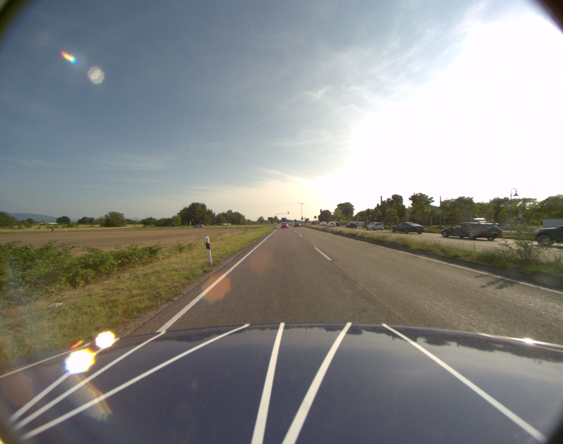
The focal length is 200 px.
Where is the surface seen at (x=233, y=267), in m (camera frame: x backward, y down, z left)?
(-7.54, 1.65, 1.86)

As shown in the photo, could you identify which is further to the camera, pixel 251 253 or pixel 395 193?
pixel 395 193

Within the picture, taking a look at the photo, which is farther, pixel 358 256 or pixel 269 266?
pixel 358 256

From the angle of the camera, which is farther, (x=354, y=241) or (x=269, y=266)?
(x=354, y=241)

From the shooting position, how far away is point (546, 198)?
4742 cm

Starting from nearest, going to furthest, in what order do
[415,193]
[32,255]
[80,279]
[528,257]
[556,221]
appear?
[528,257] < [80,279] < [32,255] < [415,193] < [556,221]

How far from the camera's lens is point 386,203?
2328 inches

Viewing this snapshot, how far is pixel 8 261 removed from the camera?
763 centimetres

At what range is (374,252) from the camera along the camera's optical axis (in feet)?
32.6

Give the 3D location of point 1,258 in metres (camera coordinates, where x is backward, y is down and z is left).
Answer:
(-7.60, 1.32, 10.79)

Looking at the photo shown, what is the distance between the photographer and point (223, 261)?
8.89 m

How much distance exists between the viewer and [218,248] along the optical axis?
519 inches

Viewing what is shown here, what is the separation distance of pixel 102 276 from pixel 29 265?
411 centimetres

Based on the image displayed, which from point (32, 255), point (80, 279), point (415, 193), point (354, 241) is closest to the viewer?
point (80, 279)

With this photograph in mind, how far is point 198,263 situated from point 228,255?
215 centimetres

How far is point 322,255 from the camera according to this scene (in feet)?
31.6

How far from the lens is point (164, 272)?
273 inches

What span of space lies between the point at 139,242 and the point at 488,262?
2946cm

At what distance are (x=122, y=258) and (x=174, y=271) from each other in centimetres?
338

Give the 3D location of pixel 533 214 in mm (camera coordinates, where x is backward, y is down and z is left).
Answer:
(-54775, -2644, -69473)

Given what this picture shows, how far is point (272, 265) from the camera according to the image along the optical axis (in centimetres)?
766

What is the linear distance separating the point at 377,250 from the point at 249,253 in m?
6.92

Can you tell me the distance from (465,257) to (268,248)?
365 inches
